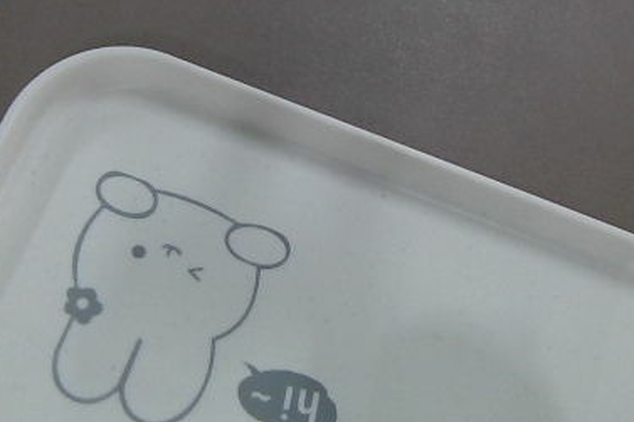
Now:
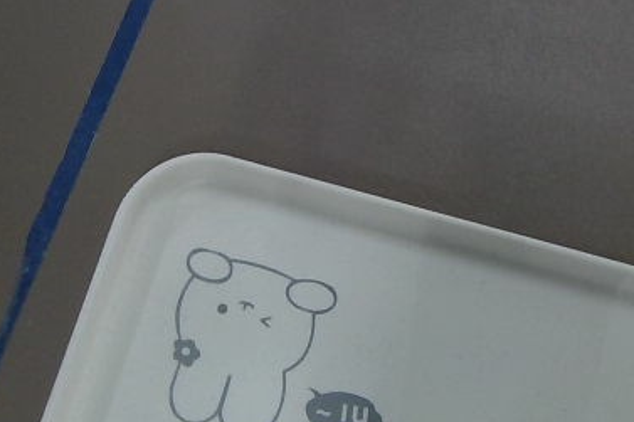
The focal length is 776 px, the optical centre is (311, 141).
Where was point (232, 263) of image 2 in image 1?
[158, 194]
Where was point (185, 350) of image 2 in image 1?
[82, 302]
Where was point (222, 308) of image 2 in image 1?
[139, 251]
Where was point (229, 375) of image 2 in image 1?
[139, 340]
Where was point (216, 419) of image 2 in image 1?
[115, 397]
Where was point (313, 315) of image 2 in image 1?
[258, 270]
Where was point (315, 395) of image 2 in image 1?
[252, 373]
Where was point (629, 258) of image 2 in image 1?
out of view
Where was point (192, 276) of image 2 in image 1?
[102, 206]
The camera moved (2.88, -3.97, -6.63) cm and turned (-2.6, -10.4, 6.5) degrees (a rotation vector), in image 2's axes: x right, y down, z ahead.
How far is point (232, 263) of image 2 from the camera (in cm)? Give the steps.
Match in image 1: (158, 194)
Lens distortion: small
Without the rotation = (158, 194) rotated by (2.6, 10.4, -6.5) degrees = (306, 167)
Parallax in y = 167 - 263 = -96 px
Pixels from centre = 167 - 141 = 26 px
Depth = (focal length · move down - pixels from centre · move ahead) / parallax = (776 · (-3.97) - 26 · (-6.63)) / (-96) = (-3080.72 - (-172.38)) / (-96) = -2908.34 / (-96) = 30.3 cm
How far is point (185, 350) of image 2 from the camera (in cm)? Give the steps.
Match in image 1: (82, 302)
Lens distortion: small
Without the rotation = (82, 302) rotated by (2.6, 10.4, -6.5) degrees = (247, 277)
Parallax in y = 277 - 350 = -73 px
Pixels from centre = 277 - 141 = 136 px
Depth = (focal length · move down - pixels from centre · move ahead) / parallax = (776 · (-3.97) - 136 · (-6.63)) / (-73) = (-3080.72 - (-901.68)) / (-73) = -2179.04 / (-73) = 29.8 cm
